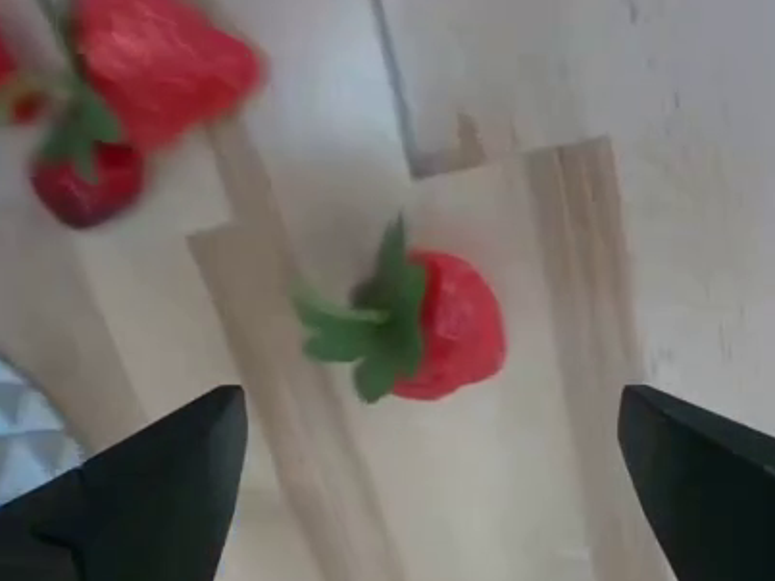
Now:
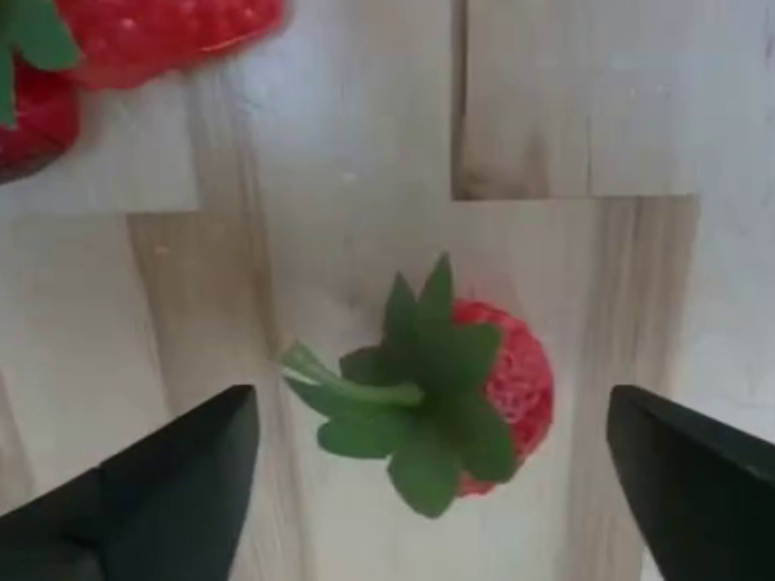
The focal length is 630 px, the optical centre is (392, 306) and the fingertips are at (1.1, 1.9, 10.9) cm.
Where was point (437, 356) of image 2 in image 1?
[397, 289]
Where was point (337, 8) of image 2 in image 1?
[302, 55]
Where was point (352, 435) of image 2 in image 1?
[336, 344]
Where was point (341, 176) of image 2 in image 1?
[327, 177]
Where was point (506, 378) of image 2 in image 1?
[449, 305]
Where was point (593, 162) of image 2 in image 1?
[514, 129]
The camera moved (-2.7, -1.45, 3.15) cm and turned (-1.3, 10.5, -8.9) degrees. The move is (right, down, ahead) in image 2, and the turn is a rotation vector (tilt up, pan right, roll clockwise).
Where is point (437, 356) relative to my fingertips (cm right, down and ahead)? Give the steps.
Same point in image 1: (397, 289)
Lens distortion: small
Corrected for the turn = (397, 289) rotated by (1.3, -10.5, 8.9) degrees = (285, 266)
Shift in x = 285 − 437 = -152 px
Pixels from centre = 285 − 392 = -107 px
Depth = (focal length × move right − pixels from centre × move ahead) ÷ shift = (630 × (-2.7) − (-107) × 3.15) ÷ (-152) = (-1701 − (-337.05)) ÷ (-152) = -1363.95 ÷ (-152) = 9.0 cm
Right of the camera = (x − centre x) × depth ÷ focal length = (437 − 392) × 9.0 ÷ 630 = 0.6 cm
Down from the camera = (y − centre y) × depth ÷ focal length = (356 − 306) × 9.0 ÷ 630 = 0.7 cm
Offset = (right, down, depth) − fingertips = (0.6, 0.7, 9.0) − (1.1, 1.9, 10.9) = (-0.5, -1.2, -1.9) cm
Between the fingers? maybe
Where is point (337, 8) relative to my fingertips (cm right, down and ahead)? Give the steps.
Same point in image 1: (302, 55)
Lens distortion: small
Corrected for the turn = (302, 55) rotated by (1.3, -10.5, 8.9) degrees = (223, 7)
Shift in x = 223 − 337 = -114 px
Pixels from centre = 223 − 392 = -169 px
Depth = (focal length × move right − pixels from centre × move ahead) ÷ shift = (630 × (-2.7) − (-169) × 3.15) ÷ (-114) = (-1701 − (-532.35)) ÷ (-114) = -1168.65 ÷ (-114) = 10.3 cm
Right of the camera = (x − centre x) × depth ÷ focal length = (337 − 392) × 10.3 ÷ 630 = -0.9 cm
Down from the camera = (y − centre y) × depth ÷ focal length = (8 − 306) × 10.3 ÷ 630 = -4.9 cm
Offset = (right, down, depth) − fingertips = (-0.9, -4.9, 10.3) − (1.1, 1.9, 10.9) = (-2.0, -6.8, -0.6) cm
Between the fingers? no
